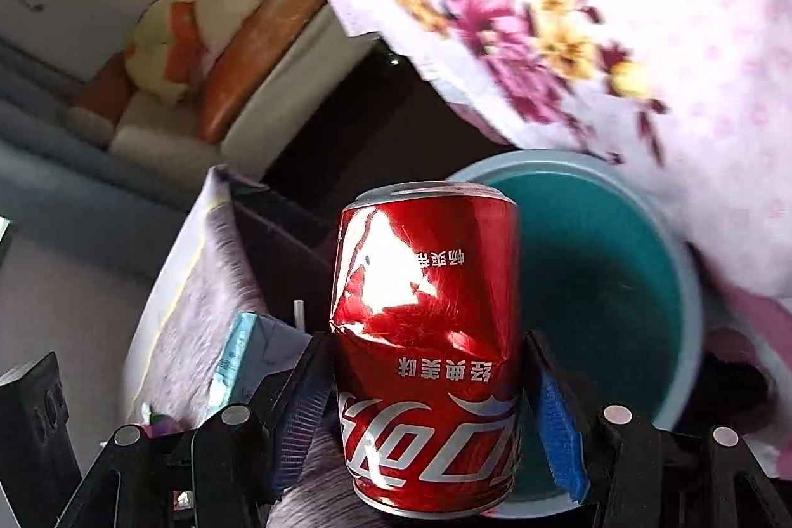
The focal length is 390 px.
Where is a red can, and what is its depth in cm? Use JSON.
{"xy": [425, 292], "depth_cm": 9.8}
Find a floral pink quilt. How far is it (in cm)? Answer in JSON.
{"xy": [714, 14], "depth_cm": 8.5}
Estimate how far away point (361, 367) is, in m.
0.101
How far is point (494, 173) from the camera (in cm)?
27.3
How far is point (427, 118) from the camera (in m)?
1.069
